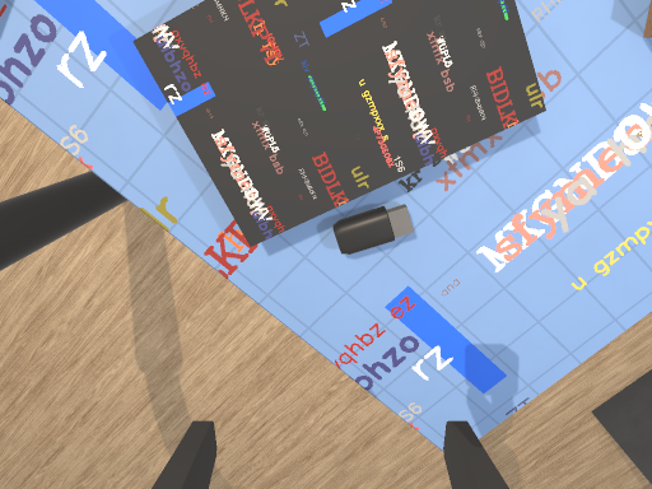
Do you think the plug at (372,228) or point (569,447) is closer to the camera?
a. the plug at (372,228)
b. point (569,447)
a.
Tell me how far into the scene the book at (336,94) sits, measured from the camera.
a. 18.1 cm
b. 27.2 cm
b.
the depth at point (273,405)?
a. 266.9 cm
b. 137.1 cm
c. 70.4 cm
b.
how far is point (98,271) from the book at (336,94) in real life
a. 115.7 cm
b. 82.4 cm
c. 162.4 cm
d. 228.0 cm
a.
I'd like to know the distance between point (569,447) and the plug at (372,228).
a. 153.7 cm
b. 78.2 cm
a.
please estimate depth for point (19,427)
a. 245.6 cm
b. 139.8 cm
b.
What is the true 3D distance from point (273,405) to point (19,427)?
a. 84.1 cm
b. 51.0 cm
c. 30.9 cm
d. 138.8 cm
a.
